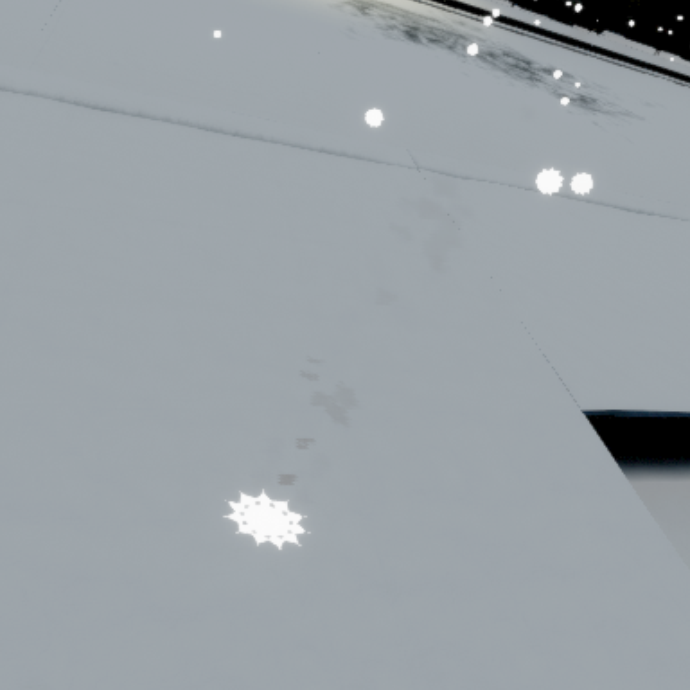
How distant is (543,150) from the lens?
696 cm

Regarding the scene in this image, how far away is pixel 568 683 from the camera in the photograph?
1776 mm

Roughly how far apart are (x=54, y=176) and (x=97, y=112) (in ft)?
3.04

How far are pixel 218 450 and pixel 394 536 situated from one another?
25.8 inches

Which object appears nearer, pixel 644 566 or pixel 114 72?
pixel 644 566

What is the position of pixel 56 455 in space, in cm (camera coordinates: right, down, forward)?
(-88, 33, 183)

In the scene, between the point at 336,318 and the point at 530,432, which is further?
the point at 336,318

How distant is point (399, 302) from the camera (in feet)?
9.78

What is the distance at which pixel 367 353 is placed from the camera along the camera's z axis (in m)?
2.61

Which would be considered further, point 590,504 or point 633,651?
point 590,504

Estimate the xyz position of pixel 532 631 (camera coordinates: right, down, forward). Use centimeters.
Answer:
(58, 88, 186)

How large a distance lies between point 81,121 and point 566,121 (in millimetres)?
7507

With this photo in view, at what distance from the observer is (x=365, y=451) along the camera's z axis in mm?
2195

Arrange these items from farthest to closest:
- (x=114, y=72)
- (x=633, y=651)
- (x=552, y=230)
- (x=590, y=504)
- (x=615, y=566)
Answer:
(x=114, y=72), (x=552, y=230), (x=590, y=504), (x=615, y=566), (x=633, y=651)

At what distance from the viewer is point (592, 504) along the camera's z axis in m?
2.33

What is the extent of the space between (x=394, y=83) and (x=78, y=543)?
7041 millimetres

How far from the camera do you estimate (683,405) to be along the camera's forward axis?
10.0ft

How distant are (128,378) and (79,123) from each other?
84.2 inches

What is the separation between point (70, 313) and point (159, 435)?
0.69m

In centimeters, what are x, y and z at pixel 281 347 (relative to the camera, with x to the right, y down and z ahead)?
(-27, 0, 247)

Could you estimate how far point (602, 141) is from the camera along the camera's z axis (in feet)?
27.1

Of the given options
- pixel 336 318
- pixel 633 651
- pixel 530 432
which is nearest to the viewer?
pixel 633 651

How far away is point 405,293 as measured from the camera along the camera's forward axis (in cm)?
306
